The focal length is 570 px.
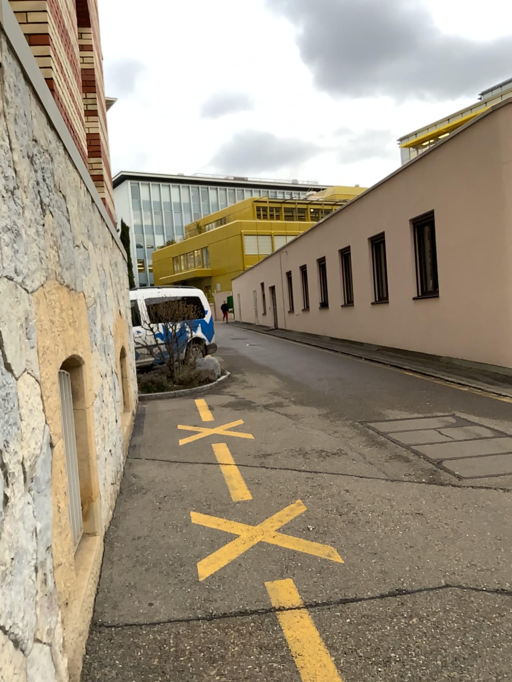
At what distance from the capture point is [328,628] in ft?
8.17

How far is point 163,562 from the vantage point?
316 cm

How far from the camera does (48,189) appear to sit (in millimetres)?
2449

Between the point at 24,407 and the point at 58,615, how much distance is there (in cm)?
82

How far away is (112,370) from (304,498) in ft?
6.60

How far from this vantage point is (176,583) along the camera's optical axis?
2930 mm

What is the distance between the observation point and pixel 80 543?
2.98 m

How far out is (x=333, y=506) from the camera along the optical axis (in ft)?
12.9

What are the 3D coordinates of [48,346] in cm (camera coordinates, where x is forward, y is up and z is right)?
(226, -5, -82)

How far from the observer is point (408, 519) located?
364cm

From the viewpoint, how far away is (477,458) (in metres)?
4.86

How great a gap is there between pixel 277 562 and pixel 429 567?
806 mm

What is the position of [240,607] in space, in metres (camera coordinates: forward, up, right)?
(2.68, -1.29, -0.07)

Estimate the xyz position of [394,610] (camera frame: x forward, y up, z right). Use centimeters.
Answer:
(261, -127, 64)

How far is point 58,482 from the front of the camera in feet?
7.05

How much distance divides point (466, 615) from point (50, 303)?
2290 mm
